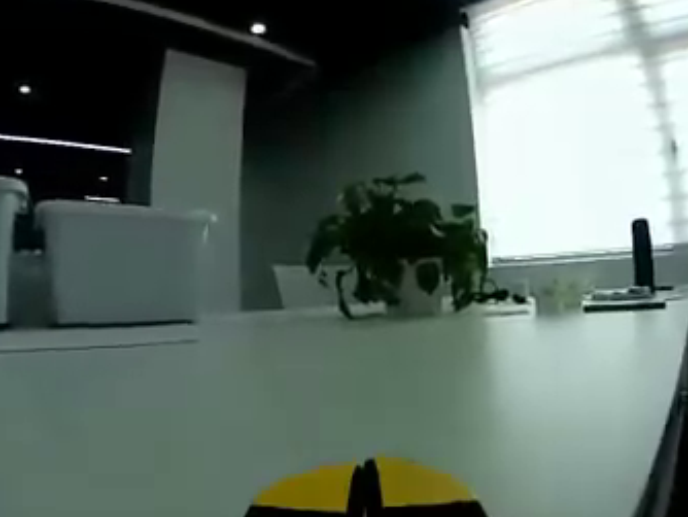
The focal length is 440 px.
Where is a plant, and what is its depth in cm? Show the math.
Pixel: (386, 231)
Edge pixels: (309, 249), (486, 239)
Span in pixels = sqrt((486 - 309)^2 + (249 - 239)^2) = 177 px
Actual span ≈ 39.4 cm
Distance from the camera = focal length * actual span / span in pixels = 440 * 39.4 / 177 = 97.9 cm
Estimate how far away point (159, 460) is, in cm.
16.7
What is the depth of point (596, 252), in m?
2.086
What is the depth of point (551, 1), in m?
2.227
